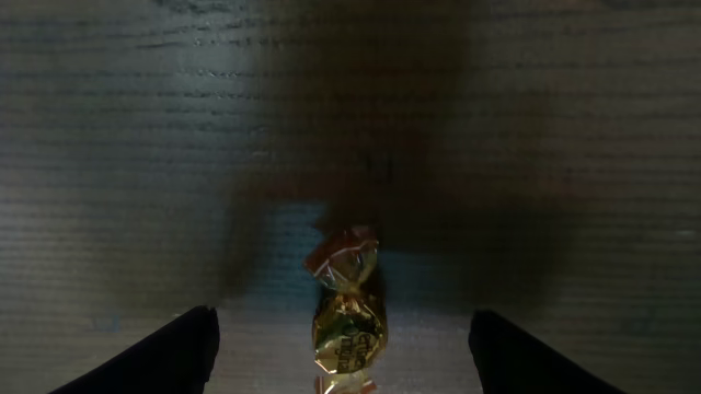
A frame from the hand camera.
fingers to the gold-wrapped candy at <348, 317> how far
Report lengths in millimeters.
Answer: 11 millimeters
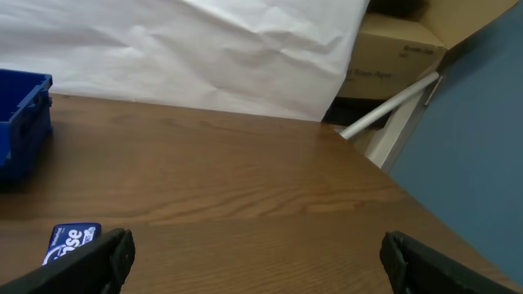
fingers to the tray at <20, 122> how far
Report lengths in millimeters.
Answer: 332 millimeters
